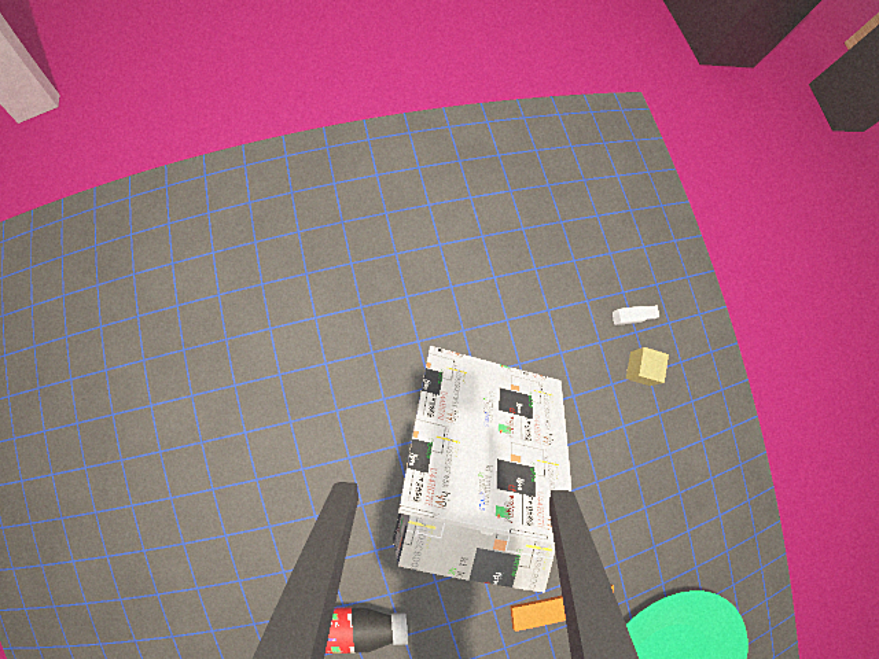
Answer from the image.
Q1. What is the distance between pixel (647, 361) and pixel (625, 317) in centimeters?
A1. 5

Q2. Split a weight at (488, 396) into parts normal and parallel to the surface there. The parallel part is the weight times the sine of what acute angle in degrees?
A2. 40

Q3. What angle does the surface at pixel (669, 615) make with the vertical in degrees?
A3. 68

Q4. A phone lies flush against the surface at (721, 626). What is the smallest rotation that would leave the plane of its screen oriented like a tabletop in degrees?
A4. 22

